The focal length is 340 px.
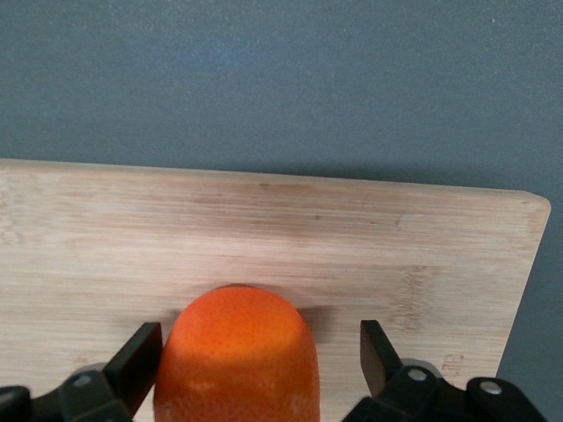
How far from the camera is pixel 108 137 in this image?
0.148 m

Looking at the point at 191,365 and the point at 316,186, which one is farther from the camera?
the point at 316,186

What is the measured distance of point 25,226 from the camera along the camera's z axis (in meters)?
0.147

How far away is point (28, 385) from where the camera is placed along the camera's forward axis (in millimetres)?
175

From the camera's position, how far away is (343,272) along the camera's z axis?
0.522 ft

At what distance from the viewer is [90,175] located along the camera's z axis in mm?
142

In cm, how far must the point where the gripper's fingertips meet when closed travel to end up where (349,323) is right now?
4.4

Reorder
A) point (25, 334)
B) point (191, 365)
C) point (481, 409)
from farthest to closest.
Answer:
1. point (25, 334)
2. point (191, 365)
3. point (481, 409)

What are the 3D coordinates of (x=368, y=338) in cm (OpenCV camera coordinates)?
(3.3, 4.9, 13.5)

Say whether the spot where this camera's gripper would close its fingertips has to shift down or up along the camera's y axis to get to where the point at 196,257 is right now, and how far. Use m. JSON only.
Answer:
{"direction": "up", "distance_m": 0.043}

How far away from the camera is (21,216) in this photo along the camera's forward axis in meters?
0.145

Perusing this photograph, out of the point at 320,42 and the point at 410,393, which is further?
the point at 320,42

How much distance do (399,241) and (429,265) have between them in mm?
20

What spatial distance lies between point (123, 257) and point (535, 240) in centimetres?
18.9

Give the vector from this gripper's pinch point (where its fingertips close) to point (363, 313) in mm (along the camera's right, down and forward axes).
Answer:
(49, -14, 2)

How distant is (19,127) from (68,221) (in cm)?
4.5

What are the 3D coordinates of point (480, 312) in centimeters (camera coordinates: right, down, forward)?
(9.8, 4.9, 16.8)

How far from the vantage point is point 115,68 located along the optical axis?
5.50 inches

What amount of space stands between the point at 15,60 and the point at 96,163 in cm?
4.9

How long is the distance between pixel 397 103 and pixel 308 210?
0.200ft

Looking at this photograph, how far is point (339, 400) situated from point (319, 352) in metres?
0.035

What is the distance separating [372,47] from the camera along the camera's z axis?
0.462ft

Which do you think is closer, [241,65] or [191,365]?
[191,365]

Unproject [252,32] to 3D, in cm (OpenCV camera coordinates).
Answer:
(-1.3, -7.4, 13.8)

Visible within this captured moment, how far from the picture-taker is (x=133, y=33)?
5.36 inches

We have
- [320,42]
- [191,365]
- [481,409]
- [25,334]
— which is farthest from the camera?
[25,334]

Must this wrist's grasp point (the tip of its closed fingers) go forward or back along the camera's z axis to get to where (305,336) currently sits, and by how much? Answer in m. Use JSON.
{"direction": "back", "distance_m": 0.025}
